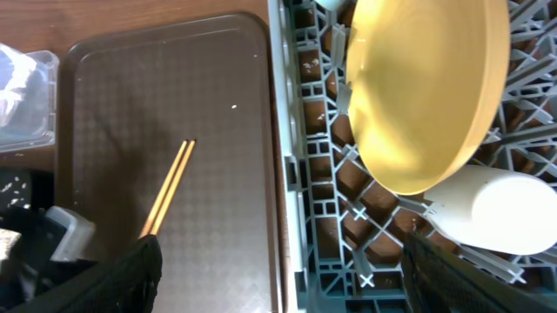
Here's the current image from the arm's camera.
**Question:** what depth is the spot at [306, 124] at
Measure in cm. Answer in a sentence.
**Answer:** I'd estimate 32.6 cm.

**Question:** Can you tell me which is farther away, the spot at [125, 268] or the spot at [262, 36]? Tell me briefly.
**Answer:** The spot at [262, 36], by depth.

**Question:** Could you check if the spot at [421, 225] is closer to the camera than 66 cm? (Y/N)
**Answer:** Y

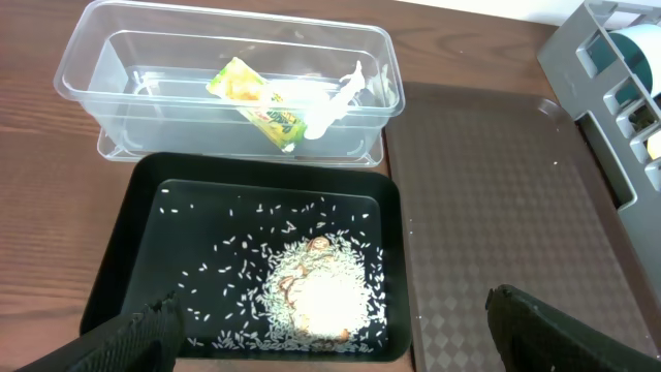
**Question:** what depth is the spot at [569, 81] at
Measure in cm. Answer in a sentence.
**Answer:** I'd estimate 52.4 cm.

**Question:** Could you check if the spot at [402, 357] is closer to the camera than 24 cm? (Y/N)
**Answer:** N

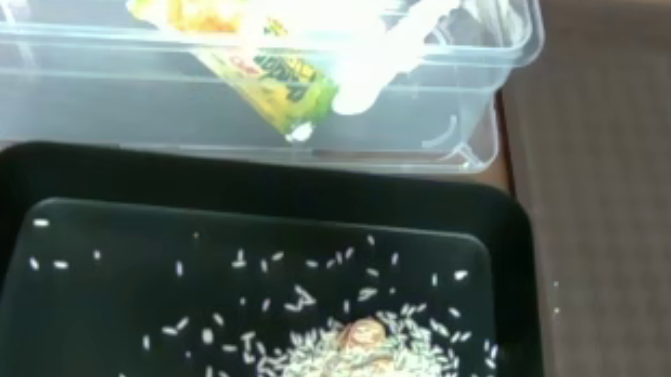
**Question:** what depth is the spot at [104, 360] at
Measure in cm. Answer in a sentence.
**Answer:** I'd estimate 34.1 cm.

**Question:** Could you check if the spot at [544, 284] is closer to the camera than 60 cm? (Y/N)
**Answer:** Y

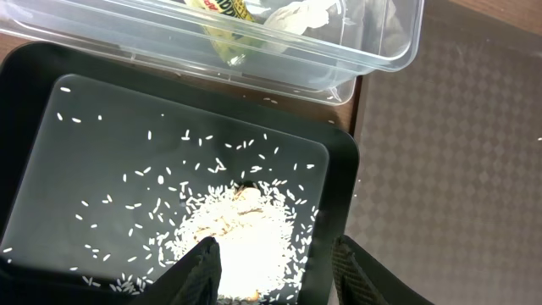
**Question:** what depth is the spot at [252, 16] at
Measure in cm. Answer in a sentence.
**Answer:** I'd estimate 25.4 cm.

**Question:** Could you check if the spot at [262, 74] is closer to the camera than 40 cm? (Y/N)
**Answer:** Y

